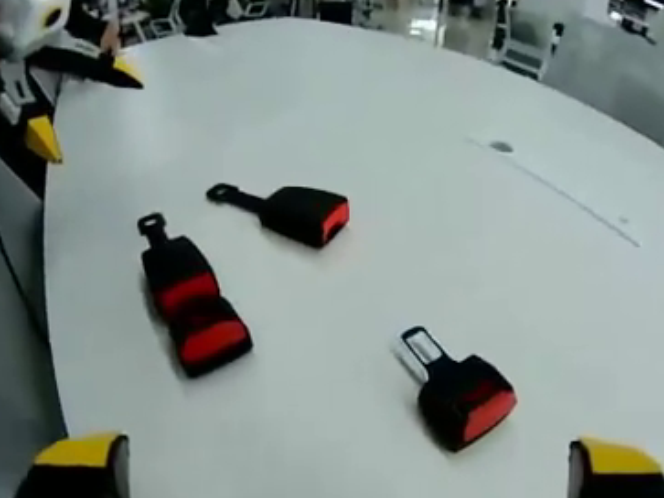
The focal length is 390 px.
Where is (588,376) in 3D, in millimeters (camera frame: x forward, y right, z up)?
(237, 196, -93)

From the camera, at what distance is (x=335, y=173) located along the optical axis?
44.1 cm

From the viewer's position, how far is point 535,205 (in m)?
0.410

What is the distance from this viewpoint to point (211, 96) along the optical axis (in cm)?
67.2

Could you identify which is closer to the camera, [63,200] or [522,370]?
[522,370]

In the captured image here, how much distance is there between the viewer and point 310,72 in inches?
31.56

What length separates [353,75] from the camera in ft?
2.578

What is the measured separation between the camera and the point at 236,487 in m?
0.181

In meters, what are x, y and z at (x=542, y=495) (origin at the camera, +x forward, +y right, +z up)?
(0.174, 0.128, -0.145)

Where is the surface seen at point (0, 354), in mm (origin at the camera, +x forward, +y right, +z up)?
(211, -257, -75)

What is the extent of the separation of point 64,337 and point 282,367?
0.181 metres

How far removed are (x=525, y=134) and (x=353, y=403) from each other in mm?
564

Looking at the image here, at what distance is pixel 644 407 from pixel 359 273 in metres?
0.265

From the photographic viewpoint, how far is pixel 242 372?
0.790 ft

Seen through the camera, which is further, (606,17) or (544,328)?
(606,17)

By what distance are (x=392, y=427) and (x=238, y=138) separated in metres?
0.431

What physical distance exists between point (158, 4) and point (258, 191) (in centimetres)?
509.6

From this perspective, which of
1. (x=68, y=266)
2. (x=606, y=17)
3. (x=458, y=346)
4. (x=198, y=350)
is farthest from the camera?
(x=606, y=17)

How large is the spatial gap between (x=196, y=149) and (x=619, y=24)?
5.112m

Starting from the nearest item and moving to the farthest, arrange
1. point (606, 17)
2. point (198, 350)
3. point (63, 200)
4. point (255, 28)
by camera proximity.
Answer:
1. point (198, 350)
2. point (63, 200)
3. point (255, 28)
4. point (606, 17)

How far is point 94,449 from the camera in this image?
0.081m

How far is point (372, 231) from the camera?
1.176 feet
